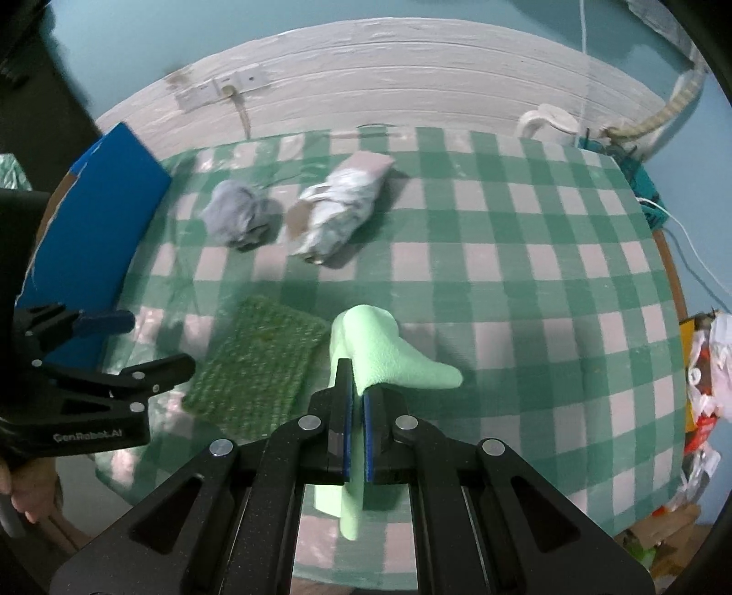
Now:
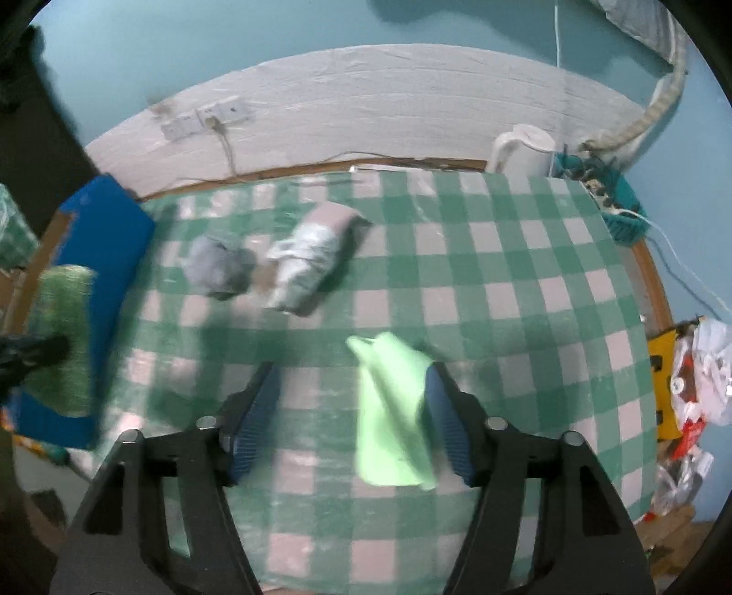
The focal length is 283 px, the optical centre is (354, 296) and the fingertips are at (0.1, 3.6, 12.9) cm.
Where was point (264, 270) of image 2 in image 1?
[296, 213]
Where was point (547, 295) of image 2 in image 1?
[587, 261]
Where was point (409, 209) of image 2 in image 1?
[447, 165]
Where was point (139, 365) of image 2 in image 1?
[147, 324]
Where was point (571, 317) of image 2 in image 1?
[609, 285]
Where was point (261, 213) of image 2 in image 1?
[287, 163]
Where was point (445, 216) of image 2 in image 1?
[483, 174]
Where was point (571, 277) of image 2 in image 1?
[608, 246]
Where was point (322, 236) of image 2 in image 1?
[359, 181]
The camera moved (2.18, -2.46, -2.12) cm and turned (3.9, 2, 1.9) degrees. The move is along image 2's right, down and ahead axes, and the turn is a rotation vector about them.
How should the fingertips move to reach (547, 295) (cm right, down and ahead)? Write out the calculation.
In image 1: (587, 261)
Lens distortion: too large to triangulate
Depth by eye: about 22.2 cm
Right of the camera: about 18.3 cm
Down from the camera: about 0.0 cm
From the fingertips = (right, down, depth) - fingertips = (18.3, 0.0, 22.2) - (0.1, 3.6, 12.9) = (18.2, -3.6, 9.3) cm
Is that point where the fingertips would close? no
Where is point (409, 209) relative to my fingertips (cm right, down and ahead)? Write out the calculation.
In image 1: (447, 165)
Lens distortion: too large to triangulate
Depth by eye: about 27.7 cm
Right of the camera: about 5.7 cm
Down from the camera: about -8.9 cm
From the fingertips = (right, down, depth) - fingertips = (5.7, -8.9, 27.7) - (0.1, 3.6, 12.9) = (5.6, -12.5, 14.8) cm
Is that point where the fingertips would close? no
